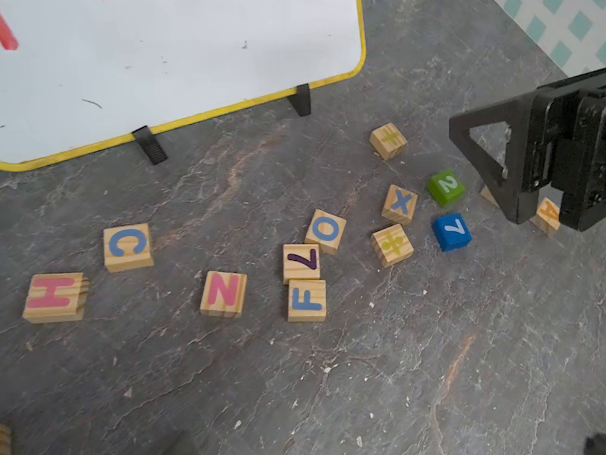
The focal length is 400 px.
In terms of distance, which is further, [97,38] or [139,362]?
[97,38]

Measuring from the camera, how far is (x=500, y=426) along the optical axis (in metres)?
0.304

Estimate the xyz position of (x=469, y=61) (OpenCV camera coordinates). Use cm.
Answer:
(23.5, -21.9, 52.4)

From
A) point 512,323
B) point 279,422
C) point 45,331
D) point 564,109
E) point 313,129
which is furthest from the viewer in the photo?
point 313,129

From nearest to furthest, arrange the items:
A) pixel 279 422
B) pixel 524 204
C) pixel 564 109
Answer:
1. pixel 564 109
2. pixel 524 204
3. pixel 279 422

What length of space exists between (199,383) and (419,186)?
10.57 inches

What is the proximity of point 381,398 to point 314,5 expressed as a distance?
35.3 cm

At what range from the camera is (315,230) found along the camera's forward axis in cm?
36.0

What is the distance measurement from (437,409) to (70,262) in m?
0.306

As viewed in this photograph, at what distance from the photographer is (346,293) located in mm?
350

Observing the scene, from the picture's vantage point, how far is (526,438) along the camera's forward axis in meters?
0.301

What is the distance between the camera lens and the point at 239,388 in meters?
0.309

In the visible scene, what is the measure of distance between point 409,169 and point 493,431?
0.252 meters

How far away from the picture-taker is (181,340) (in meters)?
0.323

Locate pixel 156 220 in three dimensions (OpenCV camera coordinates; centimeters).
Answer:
(-11.7, -0.5, 36.7)

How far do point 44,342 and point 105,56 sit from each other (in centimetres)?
20.2

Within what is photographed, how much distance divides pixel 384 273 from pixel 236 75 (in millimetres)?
222

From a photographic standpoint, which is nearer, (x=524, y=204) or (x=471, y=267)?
(x=524, y=204)

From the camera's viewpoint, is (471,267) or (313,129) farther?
(313,129)

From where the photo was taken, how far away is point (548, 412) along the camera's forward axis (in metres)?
0.311

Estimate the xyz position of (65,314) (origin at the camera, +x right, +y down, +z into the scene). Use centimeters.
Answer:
(-15.7, 5.6, 31.3)

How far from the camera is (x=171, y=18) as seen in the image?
14.07 inches

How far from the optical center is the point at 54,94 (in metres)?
0.342
